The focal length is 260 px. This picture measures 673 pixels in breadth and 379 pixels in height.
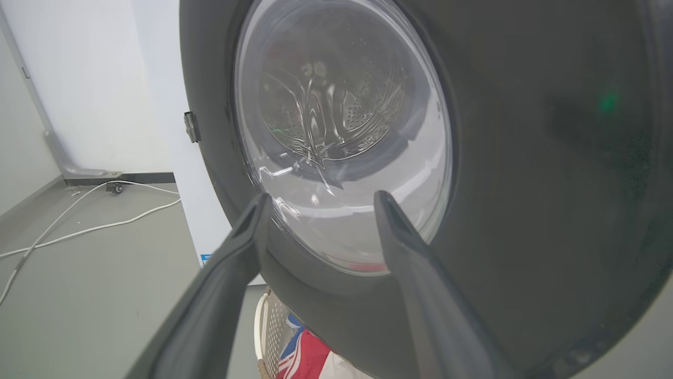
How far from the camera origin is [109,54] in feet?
2.674

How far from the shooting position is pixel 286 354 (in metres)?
0.462

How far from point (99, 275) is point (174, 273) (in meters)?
0.208

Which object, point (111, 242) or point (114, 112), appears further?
point (114, 112)

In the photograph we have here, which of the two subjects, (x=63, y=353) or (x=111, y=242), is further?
(x=111, y=242)

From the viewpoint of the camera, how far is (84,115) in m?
0.907

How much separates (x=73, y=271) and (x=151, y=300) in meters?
0.284

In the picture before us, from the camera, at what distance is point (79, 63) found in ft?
2.677

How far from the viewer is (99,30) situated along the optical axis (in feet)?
2.537

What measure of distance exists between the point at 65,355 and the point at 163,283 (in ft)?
0.737

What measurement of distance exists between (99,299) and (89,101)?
0.700 metres

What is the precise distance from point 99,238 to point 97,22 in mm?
676

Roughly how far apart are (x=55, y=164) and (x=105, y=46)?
52.2cm

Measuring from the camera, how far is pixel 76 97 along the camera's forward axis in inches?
34.31

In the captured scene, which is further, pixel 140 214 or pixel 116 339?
pixel 140 214

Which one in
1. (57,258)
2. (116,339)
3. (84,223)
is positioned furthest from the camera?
(84,223)

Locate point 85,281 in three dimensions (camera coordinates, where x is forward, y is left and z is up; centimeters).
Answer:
(66.1, 66.0, -26.6)

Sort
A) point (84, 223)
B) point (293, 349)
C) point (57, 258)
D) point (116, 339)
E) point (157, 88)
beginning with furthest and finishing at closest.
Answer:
point (84, 223) > point (57, 258) > point (116, 339) > point (293, 349) > point (157, 88)

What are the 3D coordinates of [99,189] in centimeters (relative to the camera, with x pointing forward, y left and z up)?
(103.2, 95.9, -2.9)

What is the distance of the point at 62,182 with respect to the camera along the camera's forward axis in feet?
3.245

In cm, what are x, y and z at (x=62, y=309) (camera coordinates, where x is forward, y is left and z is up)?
(58.8, 65.6, -30.9)

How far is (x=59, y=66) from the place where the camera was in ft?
2.664

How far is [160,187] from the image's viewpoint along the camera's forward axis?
1.063 meters
